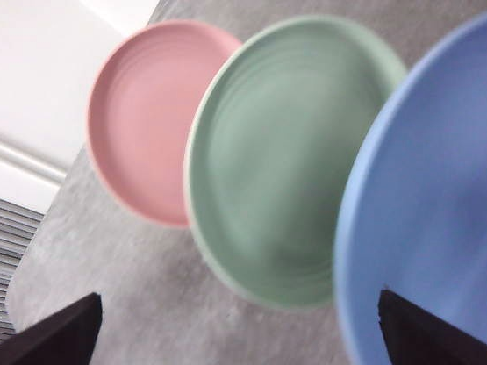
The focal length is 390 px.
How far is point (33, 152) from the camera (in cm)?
138.4
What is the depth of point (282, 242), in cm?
29.0
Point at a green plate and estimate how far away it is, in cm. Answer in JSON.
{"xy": [289, 109], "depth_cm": 27.7}
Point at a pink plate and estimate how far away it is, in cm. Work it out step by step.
Location: (150, 87)
Edge pixels: (126, 204), (179, 20)
Size in the image = √((179 − 126)² + (204 − 20)²) = 191 px
Real size ≈ 18.0 cm
Distance = focal length × real size ÷ size in the image = 390 × 18.0 ÷ 191 = 36.8 cm
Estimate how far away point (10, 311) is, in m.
0.756
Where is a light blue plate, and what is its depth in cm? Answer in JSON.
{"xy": [425, 230], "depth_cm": 19.5}
